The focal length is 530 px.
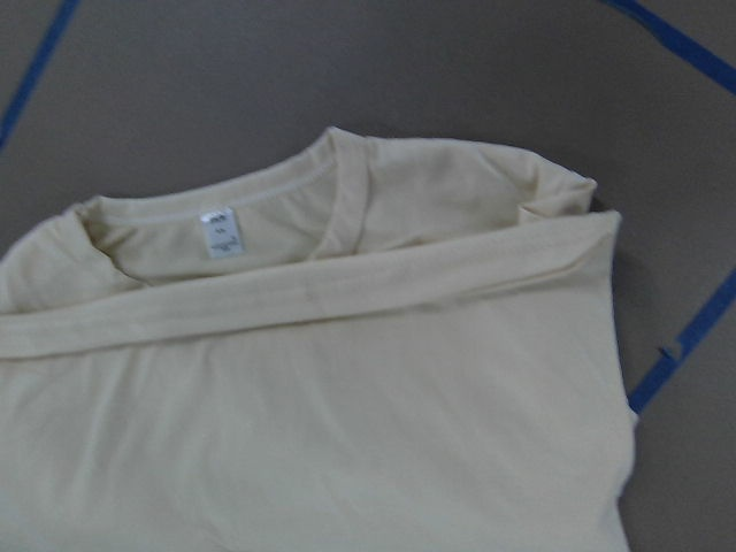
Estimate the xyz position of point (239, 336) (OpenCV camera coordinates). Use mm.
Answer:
(-78, 37, 319)

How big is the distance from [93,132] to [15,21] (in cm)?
8.7

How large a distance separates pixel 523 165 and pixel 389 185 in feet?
0.241

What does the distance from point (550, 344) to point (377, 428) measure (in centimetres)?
10.9

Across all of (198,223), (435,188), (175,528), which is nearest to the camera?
(435,188)

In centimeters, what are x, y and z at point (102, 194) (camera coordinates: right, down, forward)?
(-16.4, -4.9, 32.8)

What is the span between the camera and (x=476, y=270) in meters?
0.286

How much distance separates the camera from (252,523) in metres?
0.327

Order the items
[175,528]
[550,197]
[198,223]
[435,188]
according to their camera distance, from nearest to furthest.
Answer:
[550,197] → [435,188] → [198,223] → [175,528]

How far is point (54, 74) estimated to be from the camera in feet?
1.071

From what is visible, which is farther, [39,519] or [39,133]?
[39,519]

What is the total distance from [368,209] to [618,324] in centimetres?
15.0

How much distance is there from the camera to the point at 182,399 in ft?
1.083

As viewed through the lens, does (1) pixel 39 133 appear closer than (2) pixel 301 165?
No

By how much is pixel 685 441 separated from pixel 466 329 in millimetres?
131

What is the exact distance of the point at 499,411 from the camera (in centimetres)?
29.4

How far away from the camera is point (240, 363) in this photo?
1.053 ft

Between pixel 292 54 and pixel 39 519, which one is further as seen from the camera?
pixel 39 519

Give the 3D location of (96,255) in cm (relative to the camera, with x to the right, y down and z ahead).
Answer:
(-17.0, -1.1, 33.0)

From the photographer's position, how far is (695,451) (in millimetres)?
284

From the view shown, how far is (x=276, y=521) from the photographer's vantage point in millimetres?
324

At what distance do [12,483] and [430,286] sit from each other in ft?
1.029

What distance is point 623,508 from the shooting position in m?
0.293
